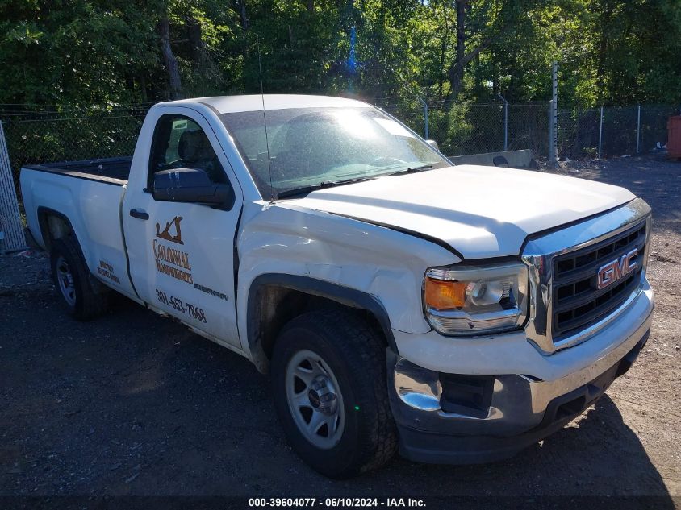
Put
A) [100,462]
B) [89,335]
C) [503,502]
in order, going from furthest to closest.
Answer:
1. [89,335]
2. [100,462]
3. [503,502]

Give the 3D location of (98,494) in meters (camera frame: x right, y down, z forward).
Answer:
(-1.29, 1.27, 3.13)

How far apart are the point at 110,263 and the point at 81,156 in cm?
783

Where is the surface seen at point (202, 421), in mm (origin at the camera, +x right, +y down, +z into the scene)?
(-890, 1081, 3809)

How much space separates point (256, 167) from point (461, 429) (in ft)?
6.33

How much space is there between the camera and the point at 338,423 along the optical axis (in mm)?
3000

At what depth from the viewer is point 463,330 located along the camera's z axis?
2.51m

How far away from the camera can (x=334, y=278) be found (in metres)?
2.86

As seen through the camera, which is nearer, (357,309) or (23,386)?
(357,309)

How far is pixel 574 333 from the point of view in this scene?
2739mm

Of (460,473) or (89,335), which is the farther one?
(89,335)

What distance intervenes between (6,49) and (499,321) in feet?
39.2

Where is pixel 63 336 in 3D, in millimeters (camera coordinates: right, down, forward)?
(-2566, 754, 5451)

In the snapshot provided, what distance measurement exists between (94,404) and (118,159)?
12.2 ft

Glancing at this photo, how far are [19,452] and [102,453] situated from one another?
514 mm

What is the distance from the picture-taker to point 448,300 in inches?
98.3

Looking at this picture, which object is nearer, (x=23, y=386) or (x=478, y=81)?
(x=23, y=386)

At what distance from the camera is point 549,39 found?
19.5 meters

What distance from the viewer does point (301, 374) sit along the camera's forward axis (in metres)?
3.17

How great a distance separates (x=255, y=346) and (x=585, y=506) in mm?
1907

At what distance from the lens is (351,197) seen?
320 centimetres

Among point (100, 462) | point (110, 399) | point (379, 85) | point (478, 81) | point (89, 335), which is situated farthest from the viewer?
point (478, 81)

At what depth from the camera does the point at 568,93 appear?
20.5 metres
